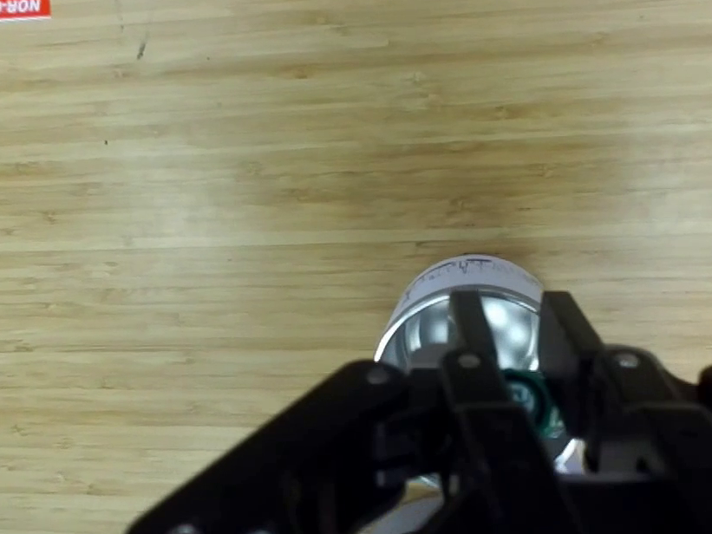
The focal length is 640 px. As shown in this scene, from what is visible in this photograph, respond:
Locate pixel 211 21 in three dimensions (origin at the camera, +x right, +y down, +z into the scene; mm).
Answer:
(-74, -127, 333)

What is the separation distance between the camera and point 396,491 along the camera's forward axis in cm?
12.4

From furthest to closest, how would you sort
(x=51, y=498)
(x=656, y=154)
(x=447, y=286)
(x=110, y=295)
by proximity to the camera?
1. (x=51, y=498)
2. (x=110, y=295)
3. (x=656, y=154)
4. (x=447, y=286)

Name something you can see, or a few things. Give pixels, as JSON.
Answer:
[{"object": "cup", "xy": [473, 274]}]

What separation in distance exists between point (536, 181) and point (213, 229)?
0.568 feet

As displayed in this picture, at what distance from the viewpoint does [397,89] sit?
320mm

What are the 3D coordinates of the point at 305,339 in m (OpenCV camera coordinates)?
(-0.027, 0.040, 0.352)

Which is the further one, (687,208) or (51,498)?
(51,498)

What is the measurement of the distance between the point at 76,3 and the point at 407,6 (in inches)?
6.92

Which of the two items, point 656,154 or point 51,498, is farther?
point 51,498

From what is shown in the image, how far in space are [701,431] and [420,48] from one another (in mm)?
259

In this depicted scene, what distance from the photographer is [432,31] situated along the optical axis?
0.31 metres

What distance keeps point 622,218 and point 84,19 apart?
0.30 m

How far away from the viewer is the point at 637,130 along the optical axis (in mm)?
301

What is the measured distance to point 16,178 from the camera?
1.209ft

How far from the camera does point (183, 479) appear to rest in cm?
38.2

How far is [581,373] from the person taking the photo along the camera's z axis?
135 millimetres

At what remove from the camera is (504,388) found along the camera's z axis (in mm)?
115
